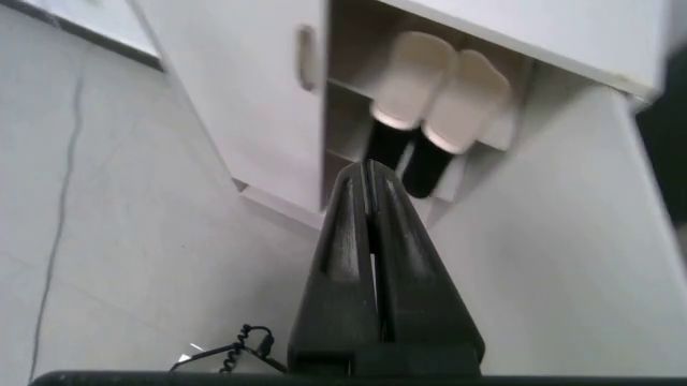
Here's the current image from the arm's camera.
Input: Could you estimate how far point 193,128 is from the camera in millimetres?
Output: 1124
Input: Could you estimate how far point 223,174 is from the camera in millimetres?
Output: 1076
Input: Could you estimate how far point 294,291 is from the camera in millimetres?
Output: 971
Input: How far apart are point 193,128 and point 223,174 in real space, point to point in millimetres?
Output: 196
